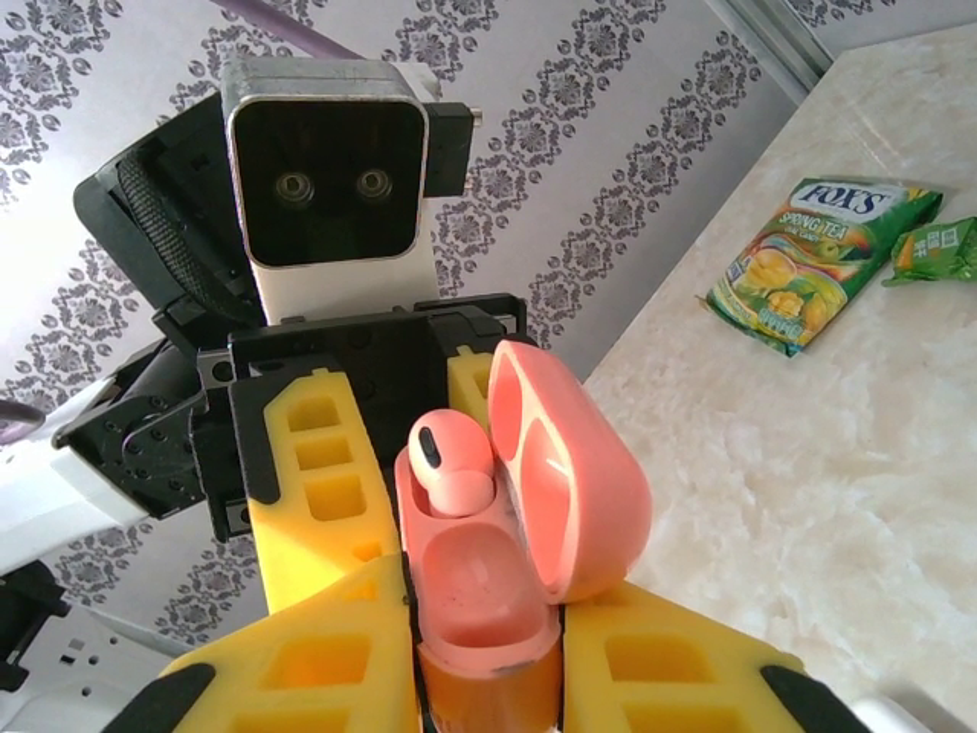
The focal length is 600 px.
Operator: Tap the pink earbud at <449, 449> on its side nearest the green sachet at <938, 251>. Does it scoot right or left as the camera sees it?
Robot: left
Operator: In a depth image where larger numbers mean farther from the camera, which would have the larger value, the pink earbud at <449, 449> or the candy packet at <835, 228>?
Robot: the candy packet
Operator: The arm must reach the candy packet at <835, 228>, starting from the pink earbud at <449, 449>; which direction across the image is that, left or right?
Robot: right
Operator: If you pan a magnifier upward starting at the photo's bottom edge, which of the candy packet at <835, 228> or the pink earbud at <449, 449> does it pass over first?
Robot: the pink earbud
Operator: Calling sorted(objects, key=lambda o: o.y) on pixel coordinates with y pointing down, which is first, the pink earbud at <449, 449> or the green sachet at <938, 251>?
Robot: the green sachet
Operator: Which of the image's two halves, right or left, should you print if you want the green sachet at <938, 251> out of the print?
Robot: left
